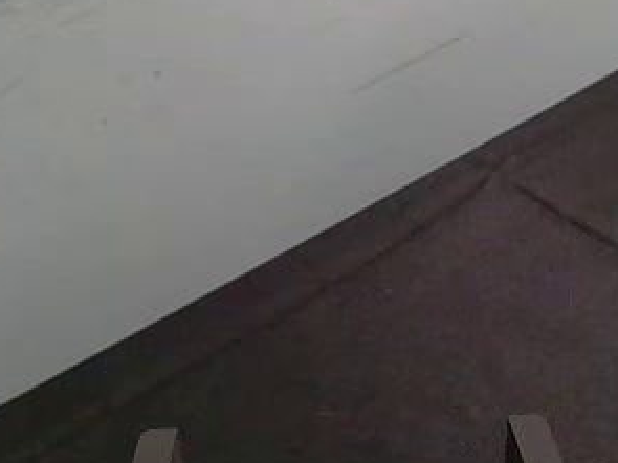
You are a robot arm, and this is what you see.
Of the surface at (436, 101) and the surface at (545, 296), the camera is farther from the surface at (436, 101).
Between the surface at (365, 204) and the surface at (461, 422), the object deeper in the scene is the surface at (365, 204).
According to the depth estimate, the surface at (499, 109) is 70.8 centimeters from the camera.
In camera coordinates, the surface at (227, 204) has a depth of 67.8 centimeters.
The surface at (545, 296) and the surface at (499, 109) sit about 32.5 centimeters from each other.
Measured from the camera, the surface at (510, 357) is 39.3 centimeters away.
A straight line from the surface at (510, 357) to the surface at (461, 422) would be 4.2 centimeters long.
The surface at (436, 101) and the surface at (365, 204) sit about 10.5 centimeters from each other.
